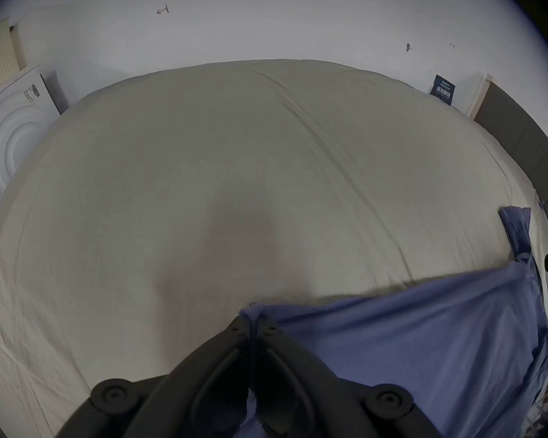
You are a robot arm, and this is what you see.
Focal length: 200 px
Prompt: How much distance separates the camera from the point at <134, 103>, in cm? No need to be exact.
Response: 31 centimeters

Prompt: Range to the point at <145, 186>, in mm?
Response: 166 millimeters

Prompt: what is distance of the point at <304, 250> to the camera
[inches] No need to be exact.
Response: 5 inches

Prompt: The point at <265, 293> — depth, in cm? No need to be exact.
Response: 12 centimeters

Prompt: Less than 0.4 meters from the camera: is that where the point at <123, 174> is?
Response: Yes

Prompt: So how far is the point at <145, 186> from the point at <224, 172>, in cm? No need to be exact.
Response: 8 centimeters

